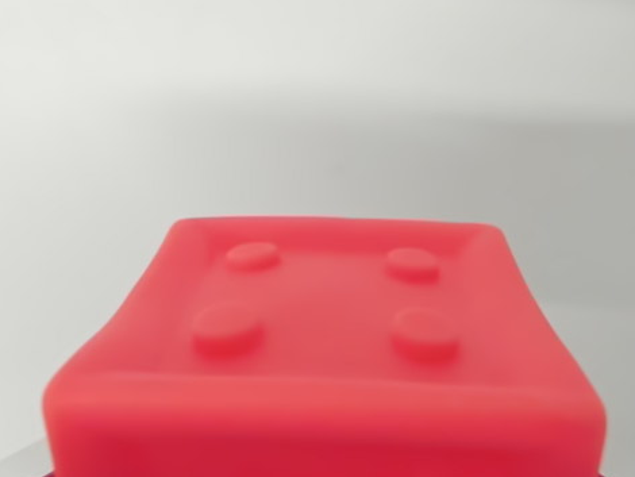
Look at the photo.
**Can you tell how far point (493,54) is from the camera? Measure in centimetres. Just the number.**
19.0

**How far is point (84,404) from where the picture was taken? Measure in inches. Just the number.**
2.7

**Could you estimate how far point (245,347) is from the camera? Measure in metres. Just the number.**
0.076

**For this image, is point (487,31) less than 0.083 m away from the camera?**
Nope

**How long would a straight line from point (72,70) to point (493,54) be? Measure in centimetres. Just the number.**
11.9

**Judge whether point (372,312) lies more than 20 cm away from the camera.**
Nope

